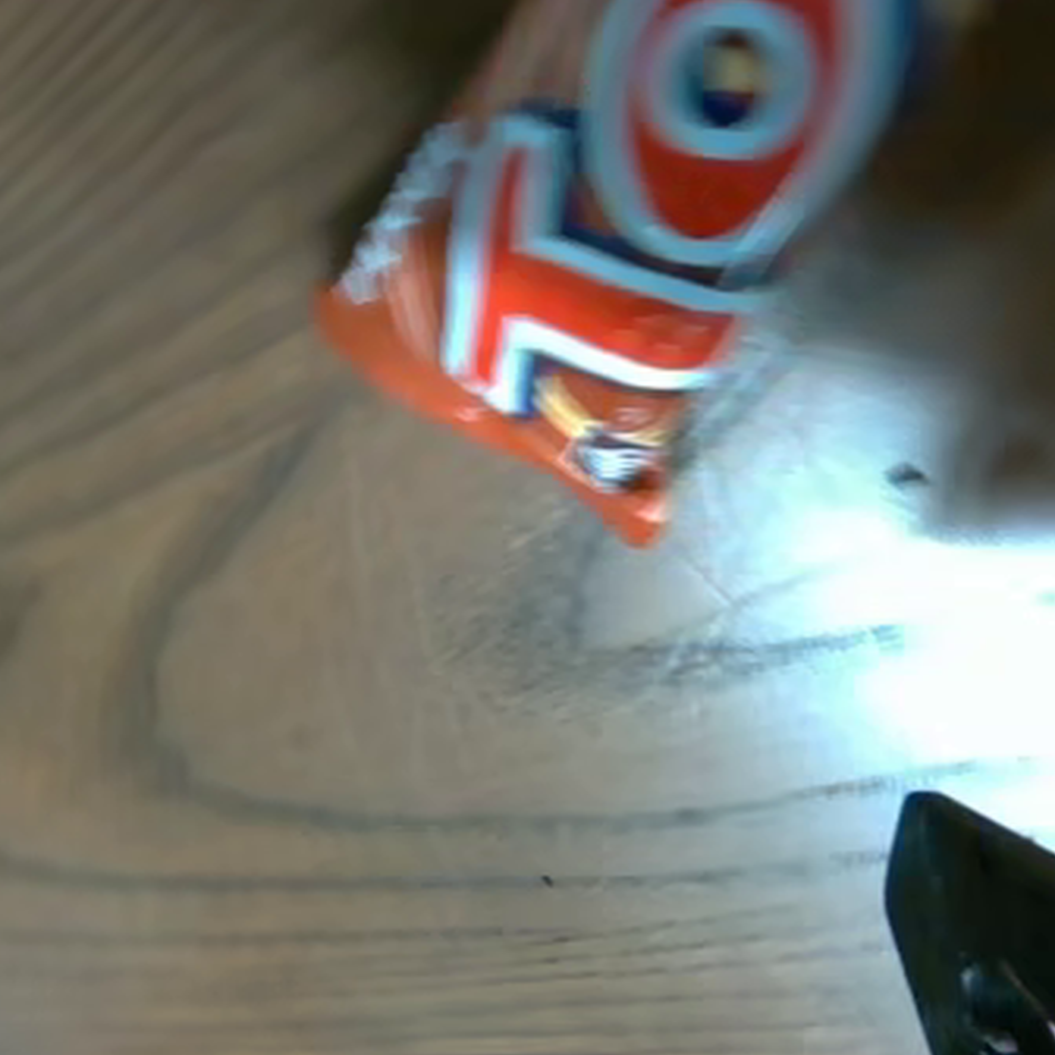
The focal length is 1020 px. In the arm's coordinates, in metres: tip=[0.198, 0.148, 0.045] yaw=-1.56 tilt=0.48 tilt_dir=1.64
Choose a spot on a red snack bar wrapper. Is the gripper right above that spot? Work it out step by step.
Red snack bar wrapper: at (664, 127)
Spot straight below the gripper: (594, 608)
Gap right in the image: about 0.009 m
Gap up in the image: about 0.066 m
Image right, in the arm's axes = (cos(yaw), sin(yaw)) = (cos(-1.56), sin(-1.56)) = (0.011, -1.000)
Image up, in the arm's axes = (-sin(yaw), cos(yaw)) = (1.000, 0.011)
Move = gap right * image right + gap up * image up = 0.009 * (0.011, -1.000) + 0.066 * (1.000, 0.011) = (0.066, -0.008) m
Goal = tip + move = (0.198, 0.148) + (0.066, -0.008) = (0.264, 0.140) m
Distance to move = sqrt(0.066^2 + (-0.008)^2) = 0.066 m
Lined up (within 0.02 m)? 0.066 >= 0.02, so no
